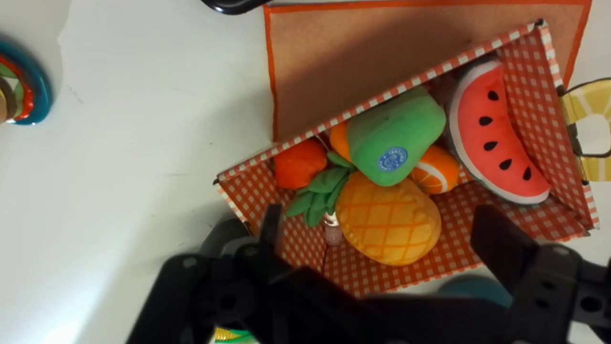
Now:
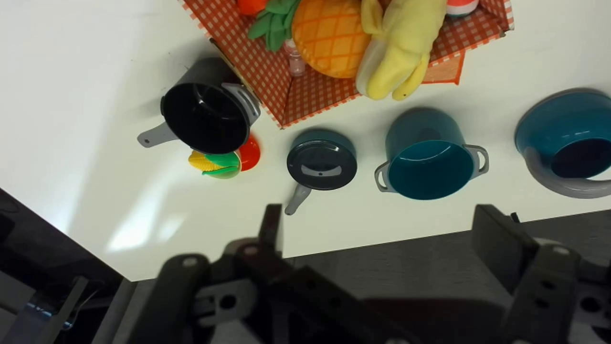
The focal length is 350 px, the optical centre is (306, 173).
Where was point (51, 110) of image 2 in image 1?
[55, 260]
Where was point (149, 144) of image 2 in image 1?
hidden
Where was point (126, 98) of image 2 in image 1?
[139, 251]
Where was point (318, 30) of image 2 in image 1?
[368, 217]
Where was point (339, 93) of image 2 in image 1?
[387, 279]
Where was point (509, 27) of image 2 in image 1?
[593, 226]
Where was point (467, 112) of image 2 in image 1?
hidden
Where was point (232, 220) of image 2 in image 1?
out of view
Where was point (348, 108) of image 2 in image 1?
hidden
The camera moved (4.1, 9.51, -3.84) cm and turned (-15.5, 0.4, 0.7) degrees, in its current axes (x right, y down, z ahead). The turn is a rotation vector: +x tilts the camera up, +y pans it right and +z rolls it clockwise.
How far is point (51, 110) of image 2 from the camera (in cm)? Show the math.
Match in image 1: (55, 260)
Lens distortion: small
Corrected for the turn = (55, 260) rotated by (15.5, -0.4, -0.7) degrees = (59, 167)
Disparity in y = 167 − 110 = 57 px
Pixels from centre = 167 − 173 = -6 px
Depth = (focal length × move down − pixels from centre × move ahead) ÷ disparity = (350 × 9.51 − (-6) × (-3.84)) ÷ 57 = (3328.5 − 23.04) ÷ 57 = 3305.46 ÷ 57 = 58.0 cm
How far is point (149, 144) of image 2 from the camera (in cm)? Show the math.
Match in image 1: hidden, so can't triangulate
Depth by eye ≈ 54.8 cm
